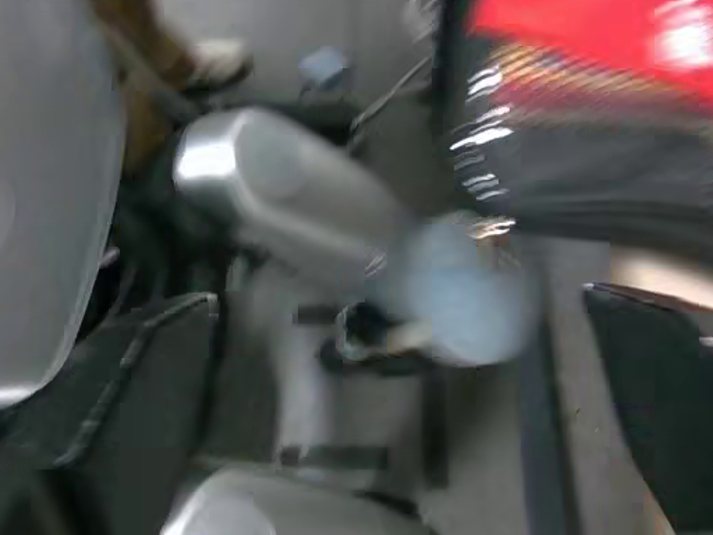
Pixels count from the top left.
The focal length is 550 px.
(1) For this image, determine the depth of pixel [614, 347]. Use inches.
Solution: 3.8
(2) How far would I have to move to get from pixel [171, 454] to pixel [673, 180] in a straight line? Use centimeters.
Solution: 19.4
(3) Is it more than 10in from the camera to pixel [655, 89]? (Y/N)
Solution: N
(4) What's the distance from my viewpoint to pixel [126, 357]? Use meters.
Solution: 0.068
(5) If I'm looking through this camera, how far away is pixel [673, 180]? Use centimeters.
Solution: 20.0
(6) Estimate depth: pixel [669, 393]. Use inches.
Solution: 3.2
